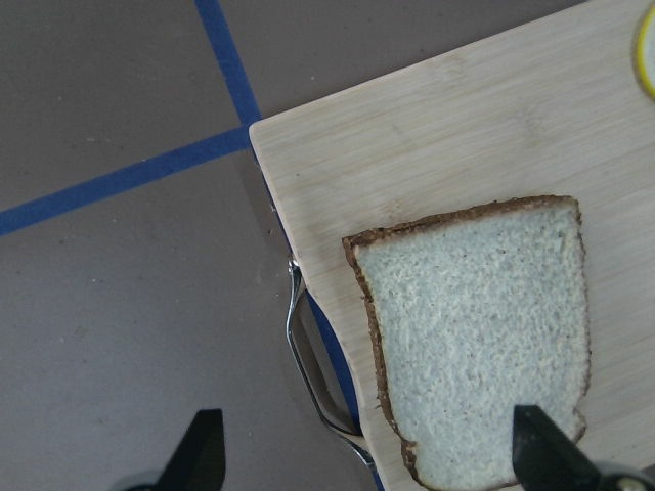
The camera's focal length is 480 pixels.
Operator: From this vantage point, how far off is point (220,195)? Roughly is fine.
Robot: Roughly 9 in
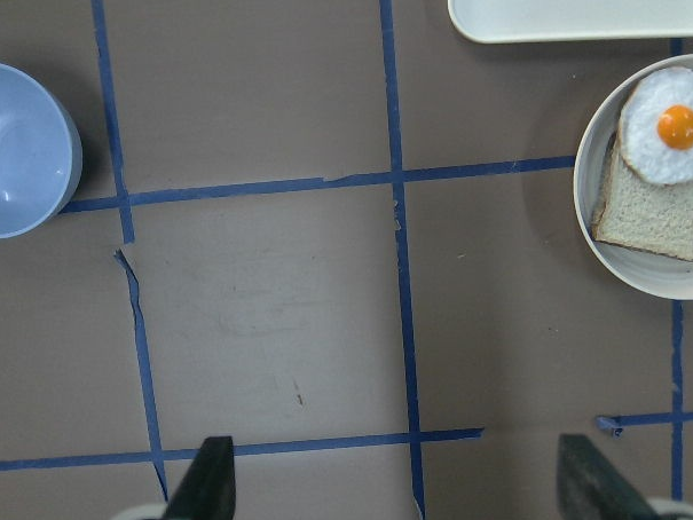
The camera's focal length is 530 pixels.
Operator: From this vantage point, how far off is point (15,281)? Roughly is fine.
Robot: Roughly 19 in
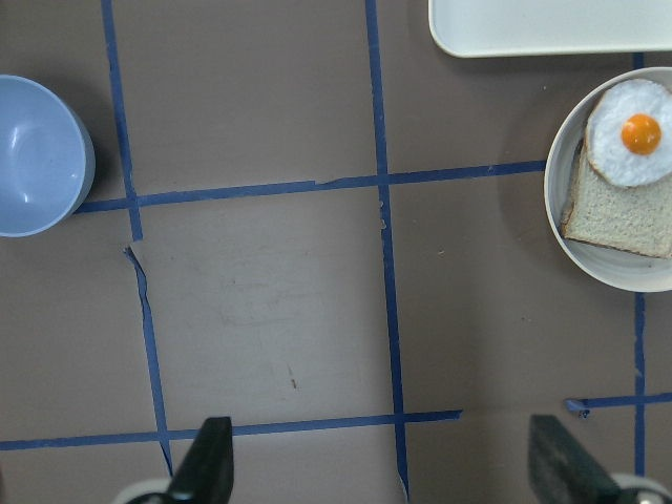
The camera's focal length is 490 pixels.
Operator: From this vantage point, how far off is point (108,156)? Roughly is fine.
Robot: Roughly 18 in
